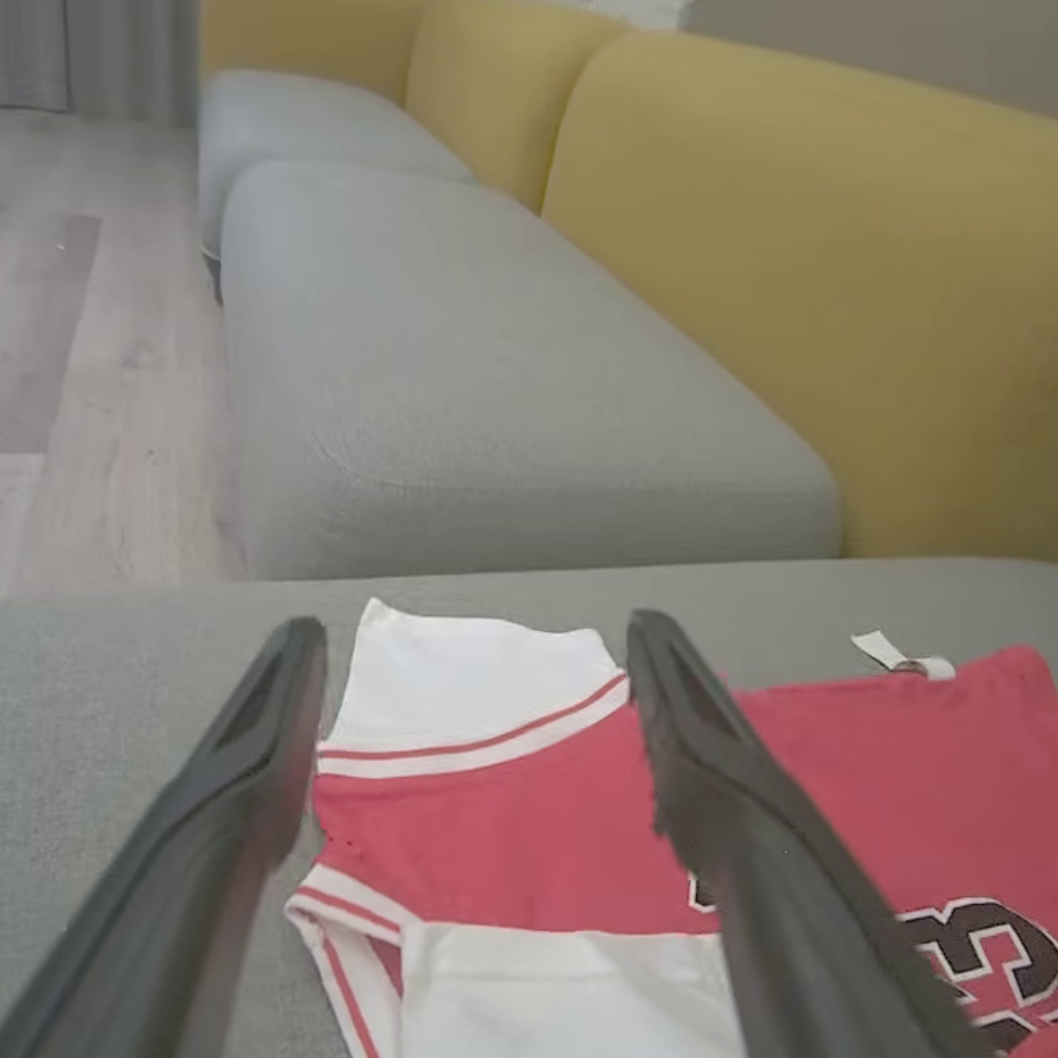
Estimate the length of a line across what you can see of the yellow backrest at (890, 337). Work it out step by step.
True size ≈ 46.1 cm
Endpoints: (845, 509), (954, 95)
Apparent size = √((954 - 845)² + (509 - 95)²) = 428 px
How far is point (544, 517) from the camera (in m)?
0.666
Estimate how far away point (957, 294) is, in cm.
73.0
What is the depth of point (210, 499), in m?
1.141
